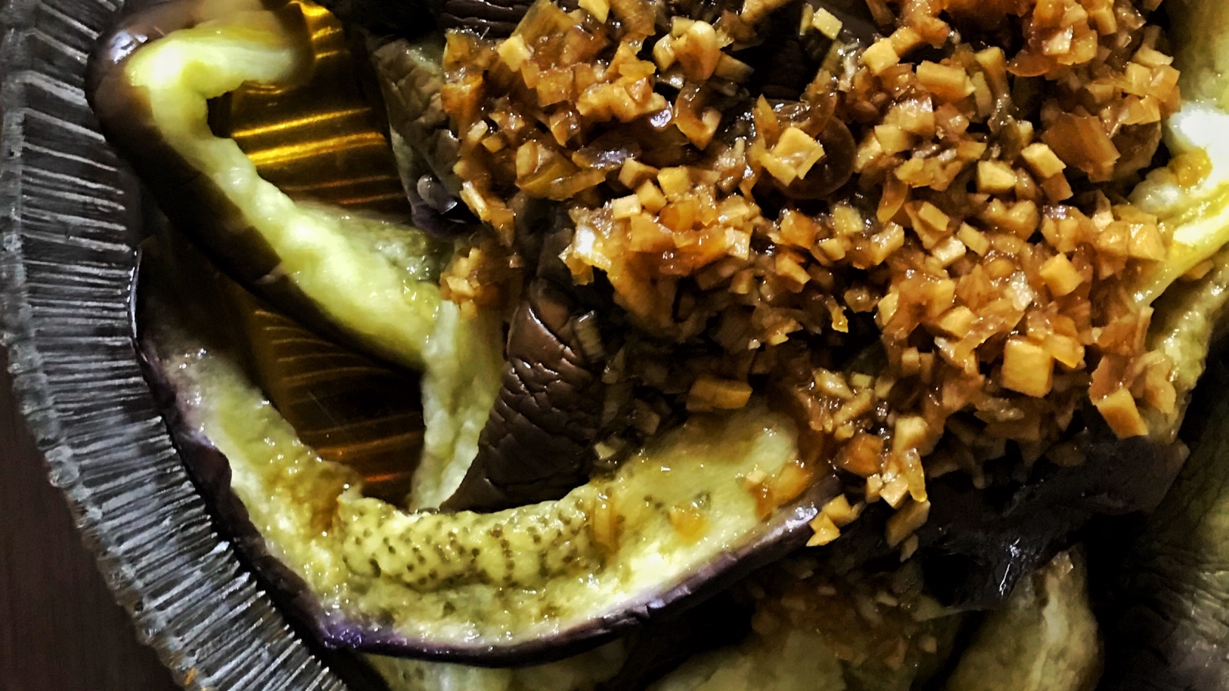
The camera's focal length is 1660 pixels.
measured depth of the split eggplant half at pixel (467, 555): 281 mm
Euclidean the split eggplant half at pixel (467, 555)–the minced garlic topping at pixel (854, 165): 91 mm
